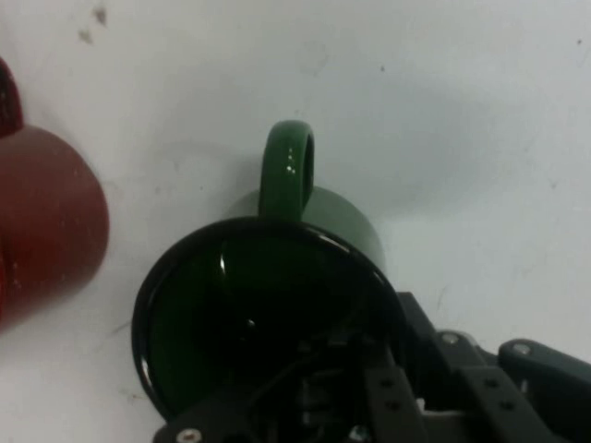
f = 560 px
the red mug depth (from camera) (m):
0.23
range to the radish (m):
no radish in view
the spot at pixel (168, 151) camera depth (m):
0.26
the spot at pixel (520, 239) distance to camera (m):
0.25
